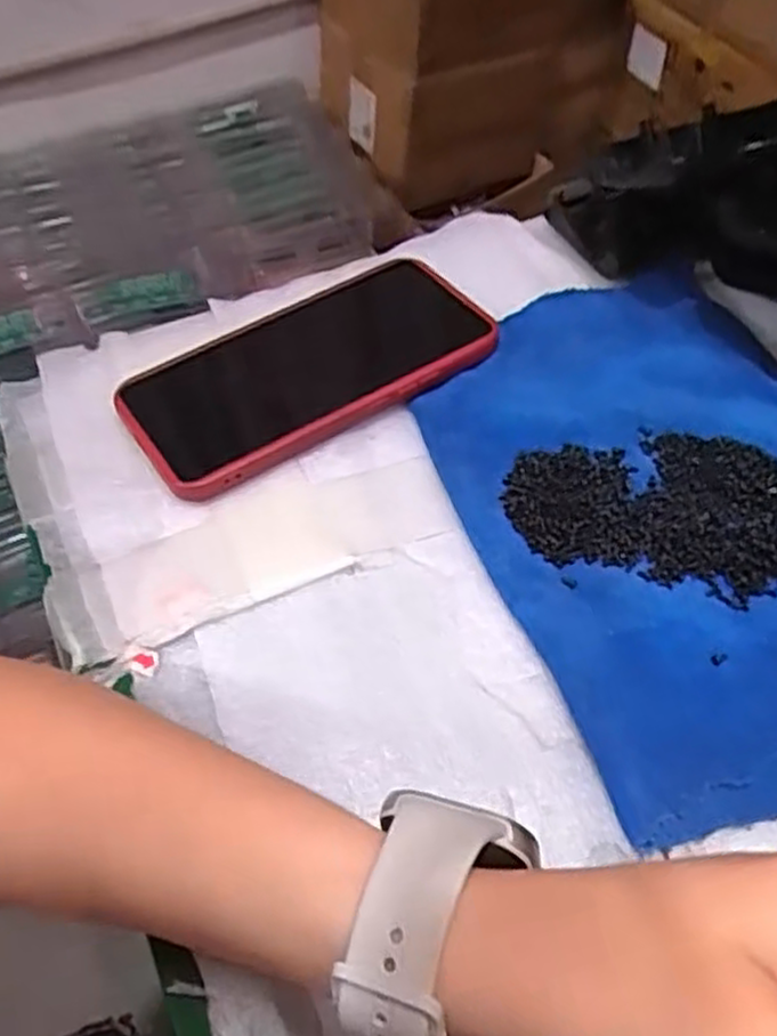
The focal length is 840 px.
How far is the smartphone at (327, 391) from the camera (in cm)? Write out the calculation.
Edges: (146, 458), (468, 297)
True size across the view ≈ 16.3 cm
Apparent size = √((468 − 146)² + (458 − 297)²) = 360 px
Distance = focal length × true size / apparent size = 840 × 16.3 / 360 = 38.0 cm
